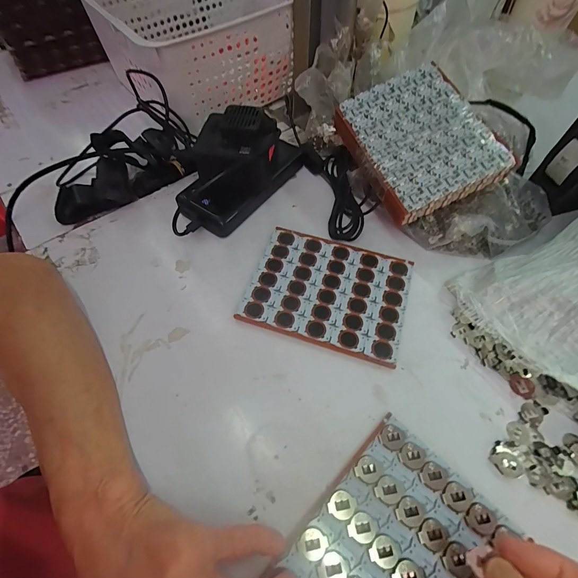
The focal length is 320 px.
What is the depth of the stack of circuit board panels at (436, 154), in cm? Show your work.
Edge pixels: (384, 82), (461, 199)
Real size ≈ 14.2 cm
Size in pixels = √((461 - 384)² + (199 - 82)²) = 140 px
Depth = focal length · real size / size in pixels = 320 · 14.2 / 140 = 32.5 cm
